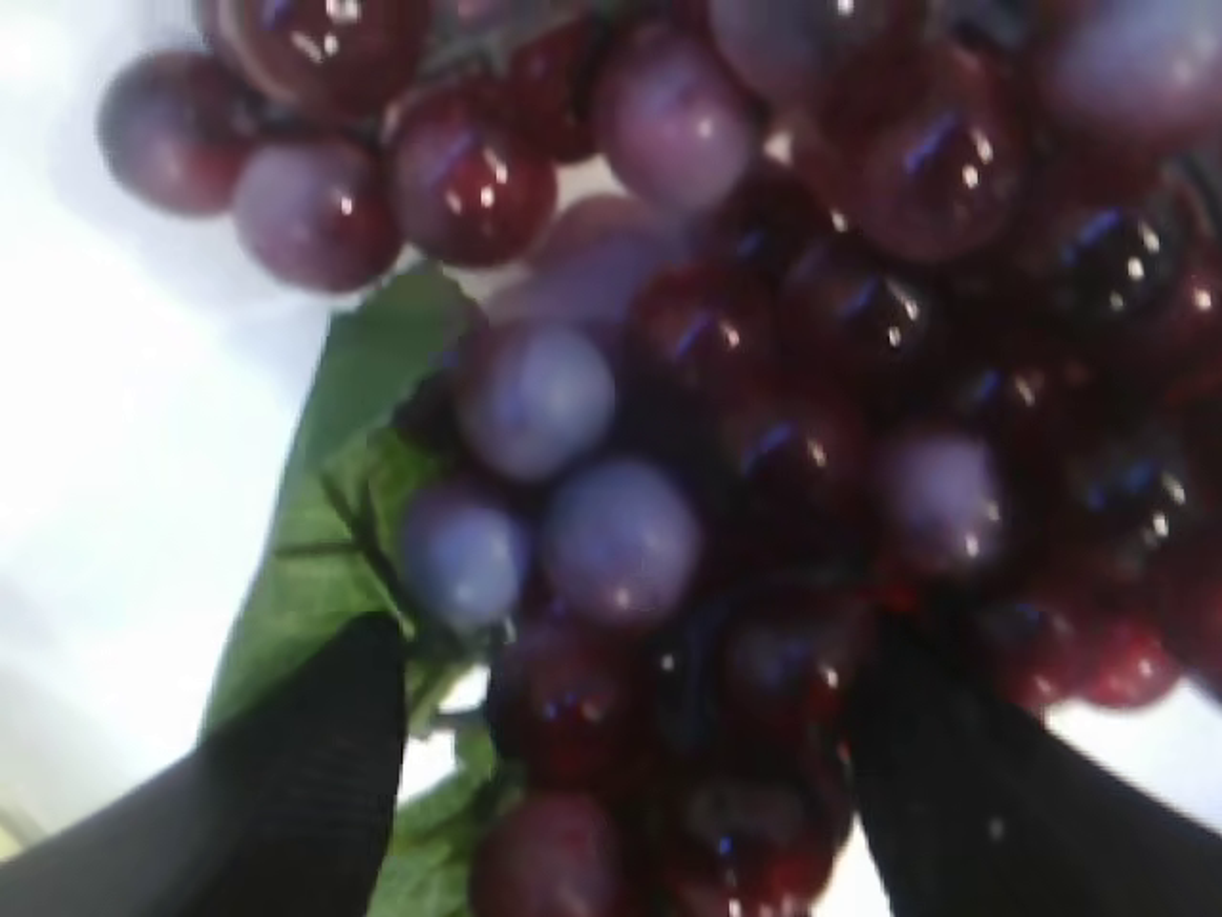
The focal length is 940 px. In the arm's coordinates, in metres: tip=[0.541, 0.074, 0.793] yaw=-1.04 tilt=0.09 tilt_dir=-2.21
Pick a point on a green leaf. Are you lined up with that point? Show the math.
Green leaf: at (354, 497)
Where the gripper would land: (629, 674)
Gap right in the image: about -0.032 m
Gap up in the image: about 0.027 m
Image right, in the arm's axes = (cos(yaw), sin(yaw)) = (cos(-1.04), sin(-1.04)) = (0.506, -0.862)
Image up, in the arm's axes = (-sin(yaw), cos(yaw)) = (0.862, 0.506)
Move = gap right * image right + gap up * image up = -0.032 * (0.506, -0.862) + 0.027 * (0.862, 0.506) = (0.007, 0.041) m
Goal = tip + move = (0.541, 0.074) + (0.007, 0.041) = (0.548, 0.115) m
Length of the move = sqrt(0.007^2 + 0.041^2) = 0.042 m
Lined up (within 0.02 m)? 0.042 >= 0.02, so no
